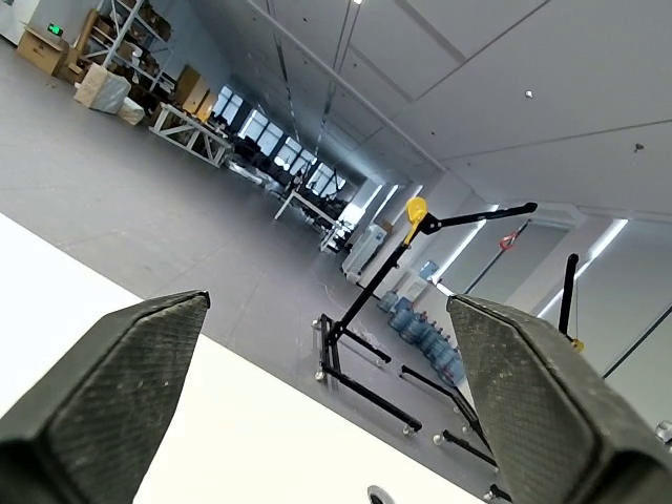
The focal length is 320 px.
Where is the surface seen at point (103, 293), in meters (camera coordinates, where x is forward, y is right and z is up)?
(0.429, -0.311, -0.025)

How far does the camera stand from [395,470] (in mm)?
514

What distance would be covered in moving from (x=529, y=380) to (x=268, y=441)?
403 mm

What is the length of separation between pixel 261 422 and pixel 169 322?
0.390 metres

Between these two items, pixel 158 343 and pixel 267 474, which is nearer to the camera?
pixel 158 343

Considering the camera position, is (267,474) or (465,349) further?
(267,474)

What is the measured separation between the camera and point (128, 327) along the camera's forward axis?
0.213ft

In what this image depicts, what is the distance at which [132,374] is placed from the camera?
0.063 m

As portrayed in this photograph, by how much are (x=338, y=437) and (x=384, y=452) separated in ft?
0.332

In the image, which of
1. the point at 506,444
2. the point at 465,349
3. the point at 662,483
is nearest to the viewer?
the point at 662,483

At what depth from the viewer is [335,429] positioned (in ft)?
1.646

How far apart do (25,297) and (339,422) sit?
448mm

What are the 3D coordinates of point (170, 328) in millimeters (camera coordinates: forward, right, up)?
(77, -40, -13)

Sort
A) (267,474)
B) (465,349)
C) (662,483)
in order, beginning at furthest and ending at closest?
1. (267,474)
2. (465,349)
3. (662,483)

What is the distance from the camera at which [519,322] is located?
6.9cm

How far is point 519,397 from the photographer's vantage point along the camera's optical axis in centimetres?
6.5

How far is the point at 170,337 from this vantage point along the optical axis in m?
0.077

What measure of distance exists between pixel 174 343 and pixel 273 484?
34.9 centimetres

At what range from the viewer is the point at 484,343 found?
7.9 centimetres

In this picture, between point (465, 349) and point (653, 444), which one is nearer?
point (653, 444)

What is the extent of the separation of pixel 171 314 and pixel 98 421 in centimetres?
2.8

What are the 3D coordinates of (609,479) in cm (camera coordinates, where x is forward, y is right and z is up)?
(4.6, 4.0, -3.0)

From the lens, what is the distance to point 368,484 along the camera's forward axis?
1.470ft
